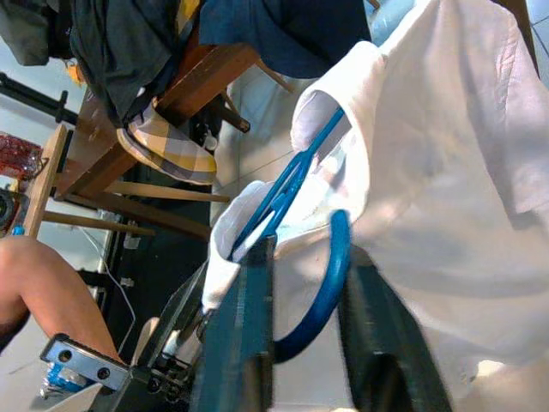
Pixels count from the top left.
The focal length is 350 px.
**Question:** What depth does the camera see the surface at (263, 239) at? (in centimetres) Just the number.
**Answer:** 10

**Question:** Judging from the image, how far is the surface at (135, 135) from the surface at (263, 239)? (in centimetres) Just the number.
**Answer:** 67

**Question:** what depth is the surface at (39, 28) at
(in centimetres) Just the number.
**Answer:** 100

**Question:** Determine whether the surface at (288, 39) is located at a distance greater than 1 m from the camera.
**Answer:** no

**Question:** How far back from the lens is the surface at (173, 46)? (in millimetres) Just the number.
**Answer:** 617

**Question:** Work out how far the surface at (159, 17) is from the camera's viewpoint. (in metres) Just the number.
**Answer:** 0.60

